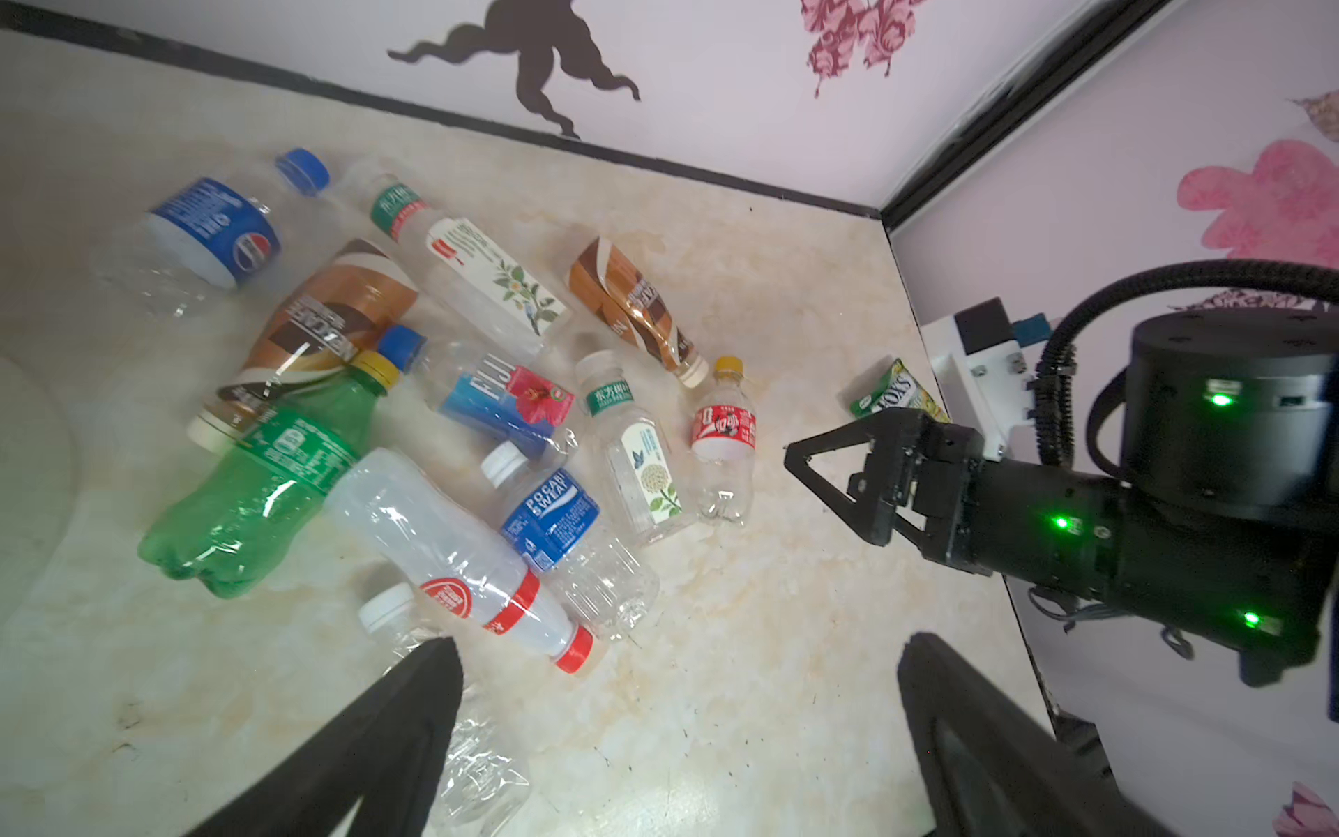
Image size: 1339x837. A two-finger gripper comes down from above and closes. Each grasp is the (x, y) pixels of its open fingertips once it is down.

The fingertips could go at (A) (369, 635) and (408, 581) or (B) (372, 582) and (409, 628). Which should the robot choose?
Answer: B

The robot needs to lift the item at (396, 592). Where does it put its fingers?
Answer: [[374, 585], [404, 630]]

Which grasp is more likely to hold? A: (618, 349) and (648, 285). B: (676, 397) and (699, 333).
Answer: A

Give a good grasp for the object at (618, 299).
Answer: [[626, 362], [679, 320]]

